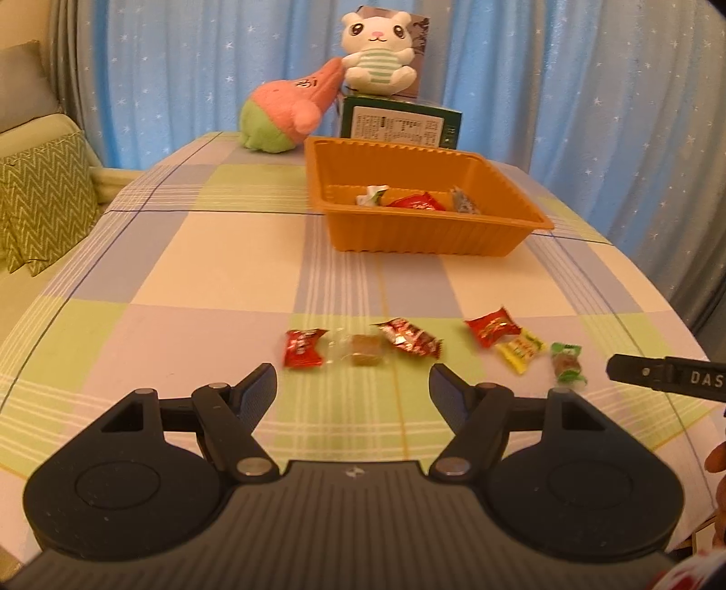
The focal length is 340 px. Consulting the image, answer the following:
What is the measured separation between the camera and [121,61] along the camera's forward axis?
2.595 feet

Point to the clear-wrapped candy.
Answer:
[363,356]

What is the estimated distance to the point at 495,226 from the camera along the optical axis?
329 mm

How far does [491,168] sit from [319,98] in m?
0.349

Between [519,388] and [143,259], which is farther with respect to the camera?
[143,259]

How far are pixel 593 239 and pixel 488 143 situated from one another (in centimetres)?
47.6

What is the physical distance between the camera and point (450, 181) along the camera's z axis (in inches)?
19.12

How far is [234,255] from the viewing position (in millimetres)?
320

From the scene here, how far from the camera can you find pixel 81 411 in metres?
0.162

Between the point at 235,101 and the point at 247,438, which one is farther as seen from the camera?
the point at 235,101

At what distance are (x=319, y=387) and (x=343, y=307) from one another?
0.084 meters

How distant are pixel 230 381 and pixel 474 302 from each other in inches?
8.88

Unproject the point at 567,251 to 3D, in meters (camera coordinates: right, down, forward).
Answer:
(0.311, -0.052, 0.423)

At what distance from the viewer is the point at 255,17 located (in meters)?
0.665

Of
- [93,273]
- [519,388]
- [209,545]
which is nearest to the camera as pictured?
[209,545]

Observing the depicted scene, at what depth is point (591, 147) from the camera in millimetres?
714

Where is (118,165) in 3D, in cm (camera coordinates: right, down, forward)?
(-95.5, -49.3, 106.6)

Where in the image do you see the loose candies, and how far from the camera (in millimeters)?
(408, 342), 236 millimeters

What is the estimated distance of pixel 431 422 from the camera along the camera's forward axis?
8.00 inches

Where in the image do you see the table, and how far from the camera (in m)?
[181, 282], 0.281 m

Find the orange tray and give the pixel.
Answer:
(426,226)
